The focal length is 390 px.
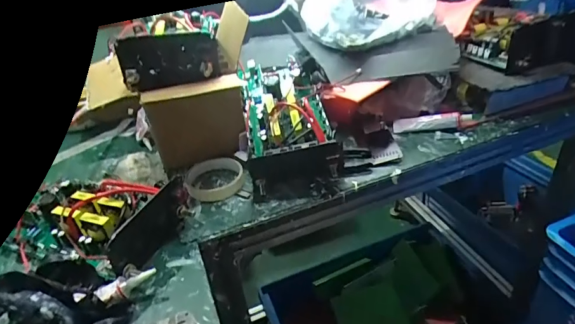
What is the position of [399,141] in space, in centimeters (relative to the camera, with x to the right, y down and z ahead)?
(17.8, -3.3, 62.6)

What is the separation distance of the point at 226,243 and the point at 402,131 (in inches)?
13.44

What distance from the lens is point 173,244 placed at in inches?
19.51

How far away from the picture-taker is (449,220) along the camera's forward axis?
1.252 meters

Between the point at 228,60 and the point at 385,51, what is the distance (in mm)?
261

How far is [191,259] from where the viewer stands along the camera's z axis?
1.561 feet

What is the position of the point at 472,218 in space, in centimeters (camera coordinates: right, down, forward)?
(55.1, 16.7, 117.7)

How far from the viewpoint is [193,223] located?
0.522 m

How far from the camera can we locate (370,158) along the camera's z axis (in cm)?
59.4

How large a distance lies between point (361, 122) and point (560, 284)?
1.349 ft

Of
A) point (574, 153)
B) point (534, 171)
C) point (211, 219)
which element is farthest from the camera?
point (534, 171)

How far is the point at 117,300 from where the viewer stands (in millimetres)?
410

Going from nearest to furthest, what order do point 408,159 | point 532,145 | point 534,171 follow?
point 408,159 → point 532,145 → point 534,171

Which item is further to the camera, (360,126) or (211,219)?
(360,126)

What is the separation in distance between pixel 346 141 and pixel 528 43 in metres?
0.332

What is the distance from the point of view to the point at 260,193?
548 millimetres

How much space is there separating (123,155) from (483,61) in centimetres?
66.5

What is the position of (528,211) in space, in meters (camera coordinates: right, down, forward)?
(0.777, 0.158, 1.271)

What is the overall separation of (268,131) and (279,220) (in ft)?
0.451

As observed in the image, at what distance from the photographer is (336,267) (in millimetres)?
1050

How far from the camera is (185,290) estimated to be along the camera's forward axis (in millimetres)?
437

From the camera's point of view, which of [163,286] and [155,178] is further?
[155,178]

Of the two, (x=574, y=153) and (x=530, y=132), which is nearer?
(x=530, y=132)
